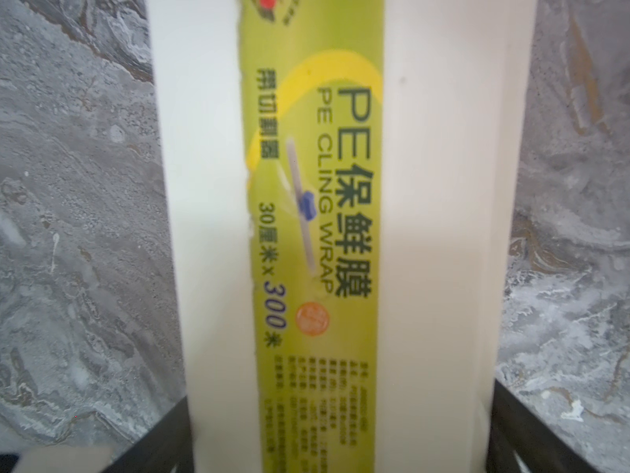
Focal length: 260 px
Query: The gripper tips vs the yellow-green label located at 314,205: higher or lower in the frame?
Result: lower
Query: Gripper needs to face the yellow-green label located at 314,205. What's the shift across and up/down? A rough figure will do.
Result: 1 cm left, 7 cm up
